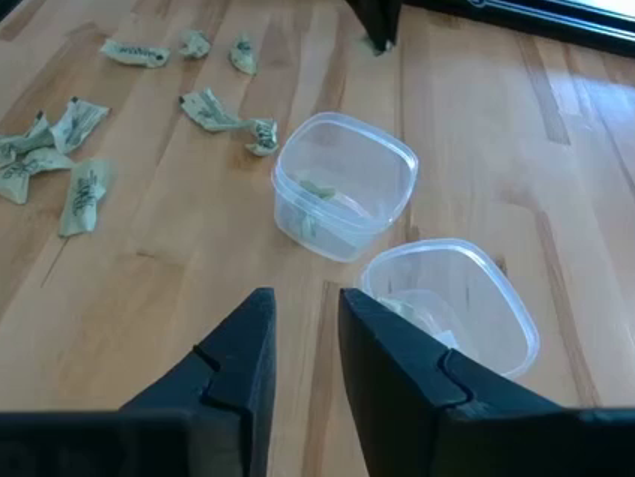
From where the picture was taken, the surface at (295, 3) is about 53.4 cm away.
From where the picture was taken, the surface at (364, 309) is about 9.5 cm away.
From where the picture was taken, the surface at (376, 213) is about 36.4 cm away.
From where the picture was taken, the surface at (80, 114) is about 35.5 cm away.
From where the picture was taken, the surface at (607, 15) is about 63.0 cm away.
